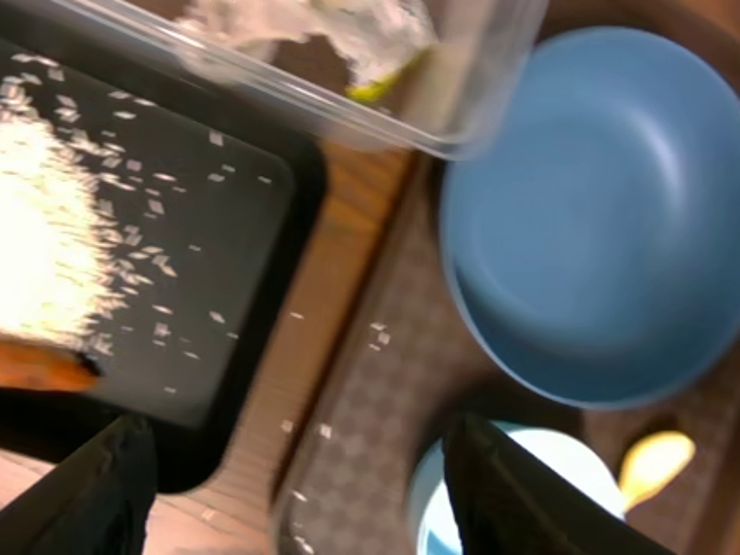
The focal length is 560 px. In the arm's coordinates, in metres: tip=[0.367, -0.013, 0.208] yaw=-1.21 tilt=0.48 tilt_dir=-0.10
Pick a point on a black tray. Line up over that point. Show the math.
Black tray: at (246, 216)
Where the gripper would land: (202, 294)
Offset right in the image ≈ 0.023 m
Offset up in the image ≈ 0.042 m
Image right, in the arm's axes = (cos(yaw), sin(yaw)) = (cos(-1.21), sin(-1.21)) = (0.353, -0.936)
Image up, in the arm's axes = (-sin(yaw), cos(yaw)) = (0.936, 0.353)
Move = offset right · image right + offset up · image up = 0.023 · (0.353, -0.936) + 0.042 · (0.936, 0.353) = (0.047, -0.007) m
Goal = tip + move = (0.367, -0.013) + (0.047, -0.007) = (0.414, -0.020) m
Length of the move = √(0.047² + (-0.007)²) = 0.048 m
Lined up before moving (within 0.02 m)? 0.048 ≥ 0.02, so no
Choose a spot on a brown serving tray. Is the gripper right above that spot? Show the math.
Brown serving tray: at (412, 376)
Where the gripper would land: (202, 294)
Offset right in the image ≈ 0.122 m
Offset up in the image ≈ -0.049 m
Image right, in the arm's axes = (cos(yaw), sin(yaw)) = (cos(-1.21), sin(-1.21)) = (0.353, -0.936)
Image up, in the arm's axes = (-sin(yaw), cos(yaw)) = (0.936, 0.353)
Move = offset right · image right + offset up · image up = 0.122 · (0.353, -0.936) + (-0.049) · (0.936, 0.353) = (-0.003, -0.131) m
Goal = tip + move = (0.367, -0.013) + (-0.003, -0.131) = (0.364, -0.144) m
Length of the move = √((-0.003)² + (-0.131)²) = 0.131 m
Lined up (within 0.02 m)? 0.131 ≥ 0.02, so no
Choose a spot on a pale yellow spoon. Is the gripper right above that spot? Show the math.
Pale yellow spoon: at (657, 459)
Where the gripper would land: (202, 294)
Offset right in the image ≈ 0.283 m
Offset up in the image ≈ -0.107 m
Image right, in the arm's axes = (cos(yaw), sin(yaw)) = (cos(-1.21), sin(-1.21)) = (0.353, -0.936)
Image up, in the arm's axes = (-sin(yaw), cos(yaw)) = (0.936, 0.353)
Move = offset right · image right + offset up · image up = 0.283 · (0.353, -0.936) + (-0.107) · (0.936, 0.353) = (0.000, -0.303) m
Goal = tip + move = (0.367, -0.013) + (0.000, -0.303) = (0.367, -0.316) m
Length of the move = √(0.000² + (-0.303)²) = 0.303 m
Lined up (within 0.02 m)? 0.303 ≥ 0.02, so no
